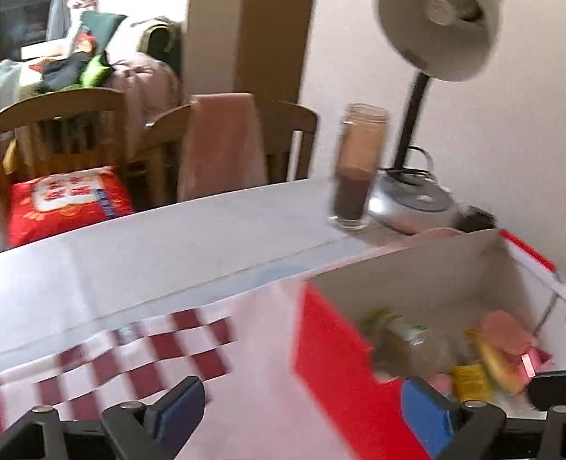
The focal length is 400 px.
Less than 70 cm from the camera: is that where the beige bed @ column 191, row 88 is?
No beige bed in view, so I can't say.
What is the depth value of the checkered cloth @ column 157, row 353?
35.5 cm.
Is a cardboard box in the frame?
yes
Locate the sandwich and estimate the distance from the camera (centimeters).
I can't see the sandwich here.
